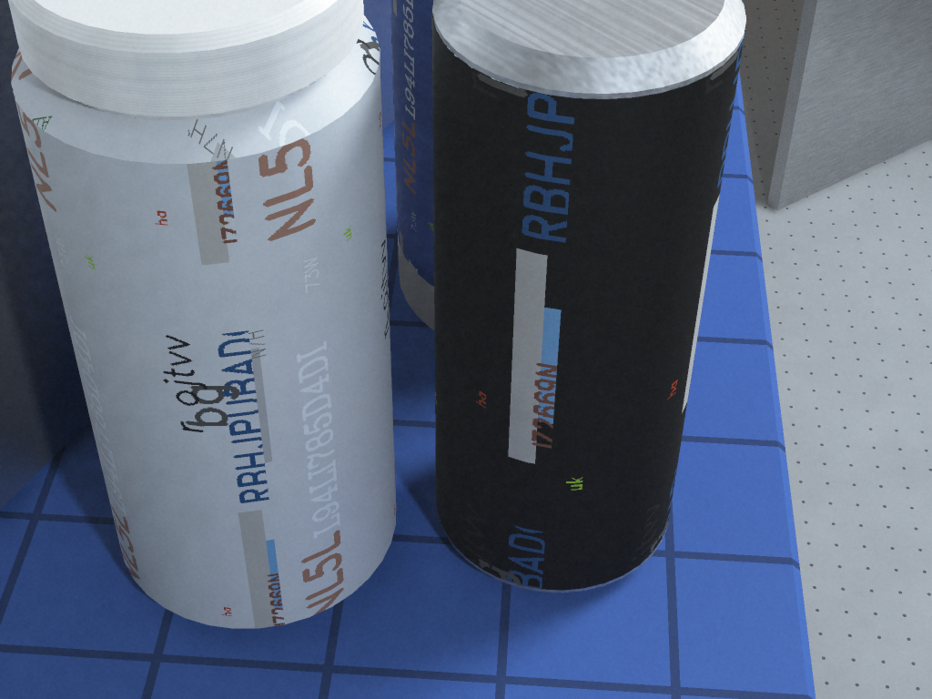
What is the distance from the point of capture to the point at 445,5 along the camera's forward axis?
0.25 meters

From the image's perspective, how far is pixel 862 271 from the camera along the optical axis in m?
1.36

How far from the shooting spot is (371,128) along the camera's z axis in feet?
0.82

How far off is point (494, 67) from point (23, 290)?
131mm

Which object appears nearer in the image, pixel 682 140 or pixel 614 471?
pixel 682 140

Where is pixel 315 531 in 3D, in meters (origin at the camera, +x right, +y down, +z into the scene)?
(-0.030, 0.036, 0.293)

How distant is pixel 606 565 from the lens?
31.4 centimetres

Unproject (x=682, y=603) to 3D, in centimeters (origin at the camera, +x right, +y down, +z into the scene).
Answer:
(4.7, 5.5, 32.1)

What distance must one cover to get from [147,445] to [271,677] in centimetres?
6.2

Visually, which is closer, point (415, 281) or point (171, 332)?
point (171, 332)

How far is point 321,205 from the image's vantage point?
24.3cm

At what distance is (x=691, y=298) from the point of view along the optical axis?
0.28 m

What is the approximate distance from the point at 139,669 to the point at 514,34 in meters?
0.16

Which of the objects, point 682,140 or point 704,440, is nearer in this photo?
point 682,140

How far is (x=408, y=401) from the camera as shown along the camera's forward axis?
36.5 cm

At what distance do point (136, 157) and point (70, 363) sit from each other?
0.408 ft

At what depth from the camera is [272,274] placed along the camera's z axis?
24.6 cm

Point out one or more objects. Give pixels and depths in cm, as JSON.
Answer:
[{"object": "can", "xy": [571, 270], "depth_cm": 25.6}]
